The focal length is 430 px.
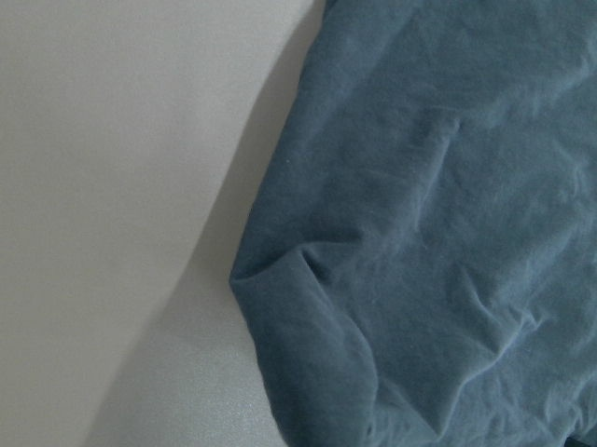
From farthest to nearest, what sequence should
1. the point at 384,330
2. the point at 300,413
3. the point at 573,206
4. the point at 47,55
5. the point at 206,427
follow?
1. the point at 573,206
2. the point at 384,330
3. the point at 206,427
4. the point at 300,413
5. the point at 47,55

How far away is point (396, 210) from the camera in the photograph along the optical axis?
0.705ft

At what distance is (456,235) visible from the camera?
0.243 metres

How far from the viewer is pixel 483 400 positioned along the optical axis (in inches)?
10.96

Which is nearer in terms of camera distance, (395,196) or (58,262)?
(58,262)

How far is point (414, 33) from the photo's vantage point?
22.0 centimetres

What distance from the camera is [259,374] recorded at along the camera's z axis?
211 millimetres

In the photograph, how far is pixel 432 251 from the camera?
0.239m

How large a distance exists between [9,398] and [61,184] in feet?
0.284

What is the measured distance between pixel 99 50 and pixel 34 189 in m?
0.059

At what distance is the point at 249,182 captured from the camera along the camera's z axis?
0.643 ft

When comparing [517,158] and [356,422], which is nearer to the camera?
[356,422]

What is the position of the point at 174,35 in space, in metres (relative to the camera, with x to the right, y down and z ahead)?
(-0.051, -0.078, 0.176)

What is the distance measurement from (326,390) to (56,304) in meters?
0.115

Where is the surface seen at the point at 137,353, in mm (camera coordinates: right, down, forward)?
(-70, 55, 187)

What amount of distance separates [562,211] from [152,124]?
24.5cm

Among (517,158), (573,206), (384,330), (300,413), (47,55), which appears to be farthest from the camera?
(573,206)

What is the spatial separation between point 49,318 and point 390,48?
0.642 feet

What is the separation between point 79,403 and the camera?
18.0cm

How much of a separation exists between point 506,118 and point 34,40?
9.16 inches

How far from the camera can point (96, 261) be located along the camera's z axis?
0.579ft

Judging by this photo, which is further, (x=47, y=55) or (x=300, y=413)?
(x=300, y=413)

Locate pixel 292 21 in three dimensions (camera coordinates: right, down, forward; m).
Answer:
(-0.003, -0.092, 0.194)
